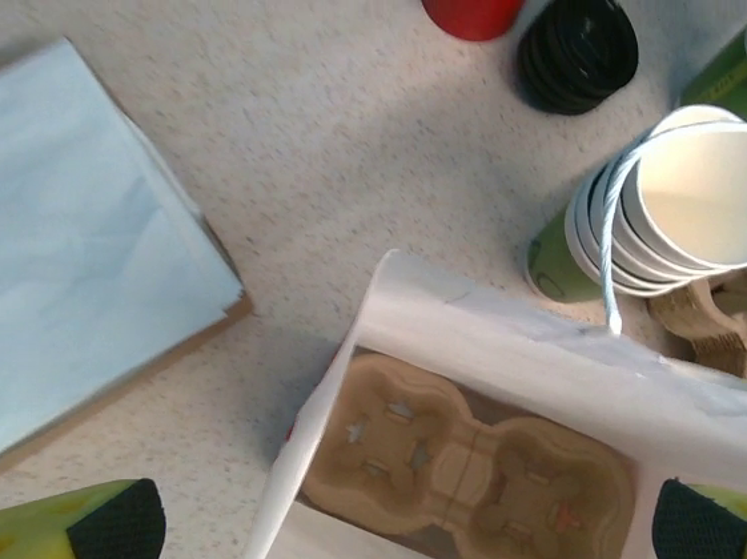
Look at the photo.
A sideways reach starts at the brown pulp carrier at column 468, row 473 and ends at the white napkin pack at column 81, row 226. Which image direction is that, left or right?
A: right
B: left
B
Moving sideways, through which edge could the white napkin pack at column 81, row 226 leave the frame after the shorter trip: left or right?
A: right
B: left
B
